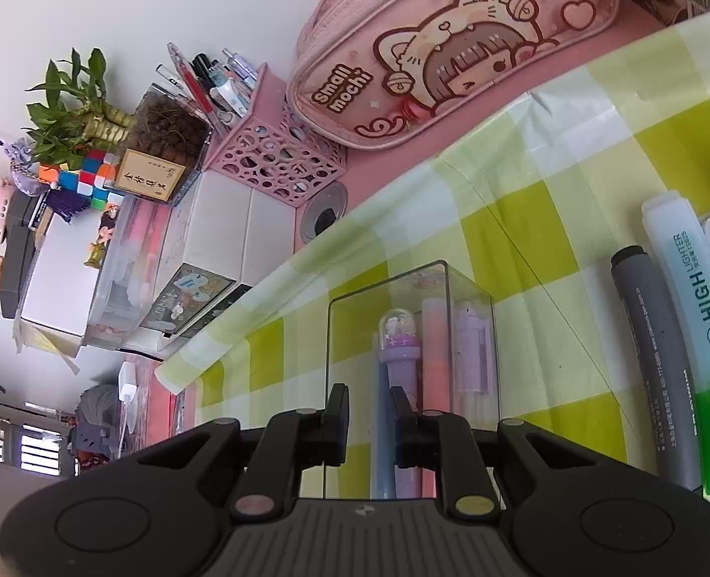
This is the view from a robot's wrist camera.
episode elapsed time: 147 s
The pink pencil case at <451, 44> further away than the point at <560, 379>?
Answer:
yes
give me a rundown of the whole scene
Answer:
A black gripper is reaching toward a clear container of pens on a green and white checkered cloth, with a grey marker and a highlighter lying off to the right. Behind it are a pink pouch with a cartoon girl on it, a pink pen holder, a small potted plant and a colorful puzzle cube. The view is tilted, and the far side of the room shows a bright window.
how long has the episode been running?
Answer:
It has been running for 147 s.
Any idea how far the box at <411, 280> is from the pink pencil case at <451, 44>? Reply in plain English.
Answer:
That's roughly 0.140 metres.
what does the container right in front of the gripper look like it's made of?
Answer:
It looks like clear plastic.
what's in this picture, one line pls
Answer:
A tilted wrist-camera view of a desk with stationery, a cartoon pouch and a potted plant, with a black gripper in the foreground.
